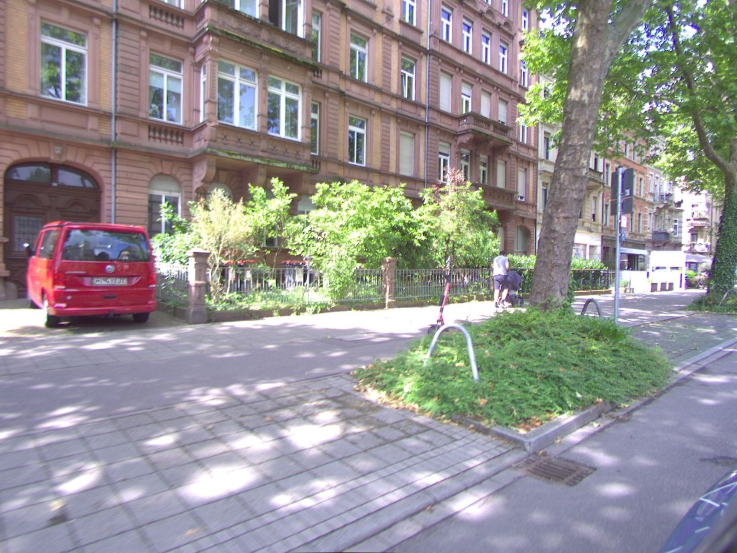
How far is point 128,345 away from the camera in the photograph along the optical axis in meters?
6.89

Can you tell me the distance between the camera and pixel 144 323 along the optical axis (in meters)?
9.06

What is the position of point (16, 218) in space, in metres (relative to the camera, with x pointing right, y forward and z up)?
(-10.12, 12.66, 1.59)

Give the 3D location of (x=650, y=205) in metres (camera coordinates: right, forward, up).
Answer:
(29.15, 48.78, 7.07)

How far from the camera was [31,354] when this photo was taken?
621cm

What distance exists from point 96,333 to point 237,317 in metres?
2.95

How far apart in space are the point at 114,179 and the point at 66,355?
30.8 ft

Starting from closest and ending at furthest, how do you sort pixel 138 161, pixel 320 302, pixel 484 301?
pixel 320 302 → pixel 138 161 → pixel 484 301

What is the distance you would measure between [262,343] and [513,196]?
2296 centimetres

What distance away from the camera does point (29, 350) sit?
20.7ft

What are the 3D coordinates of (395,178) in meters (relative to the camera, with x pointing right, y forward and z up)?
(1.31, 22.44, 4.65)

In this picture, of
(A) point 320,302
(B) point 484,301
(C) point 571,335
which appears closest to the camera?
(C) point 571,335

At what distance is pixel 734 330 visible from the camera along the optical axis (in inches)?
478

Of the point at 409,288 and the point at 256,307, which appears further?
the point at 409,288

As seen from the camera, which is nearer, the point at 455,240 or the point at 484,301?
the point at 484,301

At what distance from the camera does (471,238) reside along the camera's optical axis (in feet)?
58.1

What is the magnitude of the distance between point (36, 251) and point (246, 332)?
5278 mm

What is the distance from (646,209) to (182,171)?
1887 inches

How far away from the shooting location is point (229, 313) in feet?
32.9

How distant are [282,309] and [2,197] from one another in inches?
330

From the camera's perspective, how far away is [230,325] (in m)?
9.19

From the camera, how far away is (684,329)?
11488 millimetres

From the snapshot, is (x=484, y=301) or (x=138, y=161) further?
(x=484, y=301)
